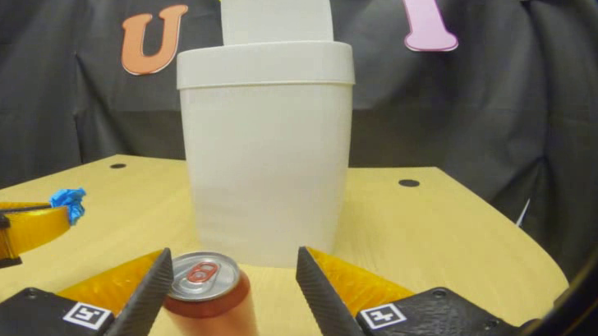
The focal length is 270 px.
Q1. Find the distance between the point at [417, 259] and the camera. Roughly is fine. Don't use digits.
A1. thirty-three centimetres

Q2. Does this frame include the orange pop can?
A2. yes

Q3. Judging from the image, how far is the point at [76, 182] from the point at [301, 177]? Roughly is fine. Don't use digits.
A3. sixty-six centimetres

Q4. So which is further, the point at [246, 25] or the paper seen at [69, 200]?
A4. the point at [246, 25]

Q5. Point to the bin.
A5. [268, 163]

